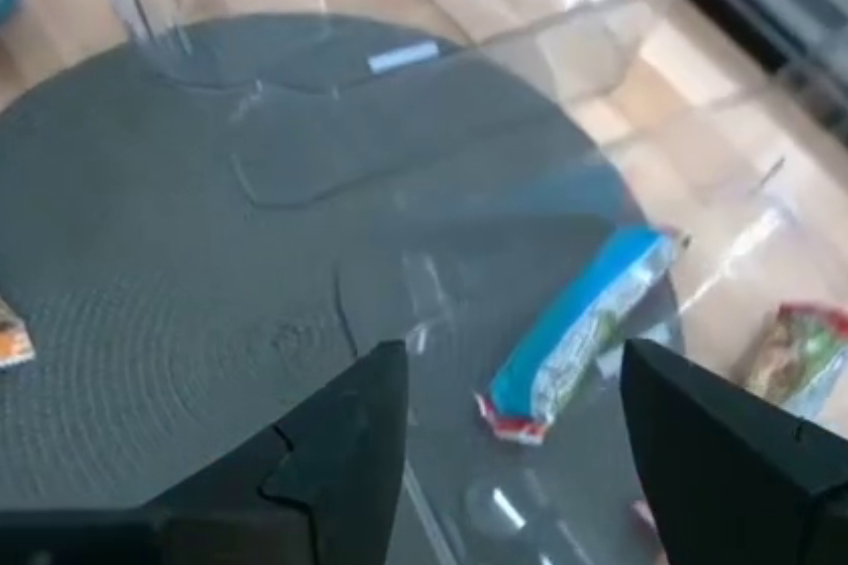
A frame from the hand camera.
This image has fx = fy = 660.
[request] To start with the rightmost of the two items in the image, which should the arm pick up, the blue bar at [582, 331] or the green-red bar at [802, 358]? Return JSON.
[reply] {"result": "the green-red bar"}
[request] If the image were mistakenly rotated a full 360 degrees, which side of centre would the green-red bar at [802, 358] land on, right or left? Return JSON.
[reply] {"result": "right"}
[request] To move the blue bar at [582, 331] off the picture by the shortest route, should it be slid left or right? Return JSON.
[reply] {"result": "right"}
